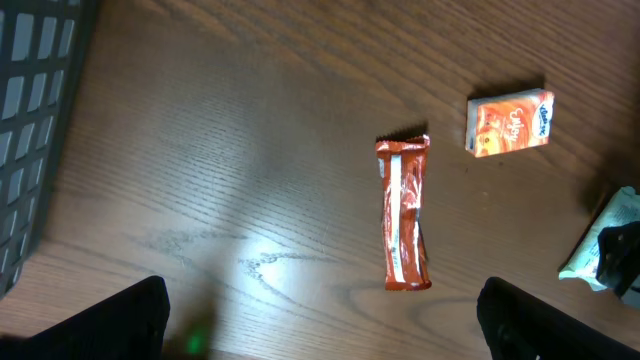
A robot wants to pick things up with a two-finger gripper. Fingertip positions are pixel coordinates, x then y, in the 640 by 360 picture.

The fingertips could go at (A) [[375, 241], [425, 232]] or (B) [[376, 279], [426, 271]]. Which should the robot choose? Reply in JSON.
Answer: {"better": "A", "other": "off_balance"}

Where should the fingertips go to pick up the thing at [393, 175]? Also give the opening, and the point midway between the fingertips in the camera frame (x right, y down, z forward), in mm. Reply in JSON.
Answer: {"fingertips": [[372, 220], [425, 212]], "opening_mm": 60, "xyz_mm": [83, 39, 351]}

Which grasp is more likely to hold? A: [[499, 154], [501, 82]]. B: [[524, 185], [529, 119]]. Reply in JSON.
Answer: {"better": "A", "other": "finger_hits_object"}

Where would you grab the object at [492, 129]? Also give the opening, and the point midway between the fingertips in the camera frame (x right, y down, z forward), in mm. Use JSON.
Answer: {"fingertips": [[498, 79], [498, 158]], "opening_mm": 80, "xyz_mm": [175, -60, 321]}

